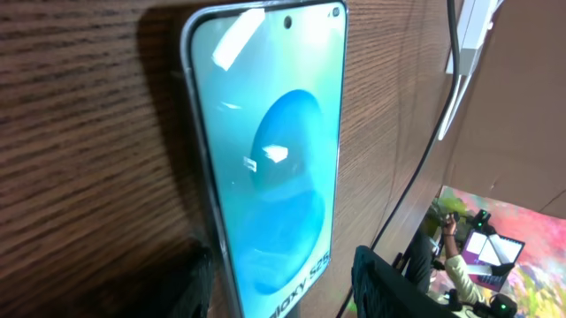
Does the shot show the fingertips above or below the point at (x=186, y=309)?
In the shot, the fingertips are above the point at (x=186, y=309).

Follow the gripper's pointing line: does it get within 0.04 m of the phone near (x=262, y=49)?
nope

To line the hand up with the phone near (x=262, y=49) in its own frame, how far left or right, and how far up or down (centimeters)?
It's 0.5 cm left and 6.5 cm up.

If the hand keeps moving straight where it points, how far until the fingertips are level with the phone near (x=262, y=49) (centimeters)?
Around 0.9 cm to go.

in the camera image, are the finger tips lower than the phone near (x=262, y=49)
Yep.

